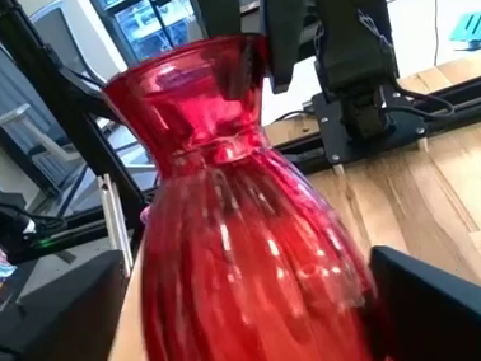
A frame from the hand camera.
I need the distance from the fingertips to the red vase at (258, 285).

Approx. 1.6 in.

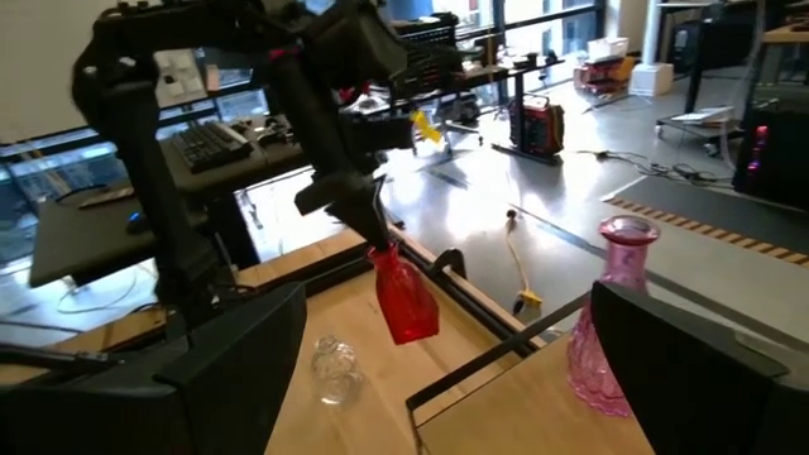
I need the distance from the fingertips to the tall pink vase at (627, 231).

Approx. 7.6 in.

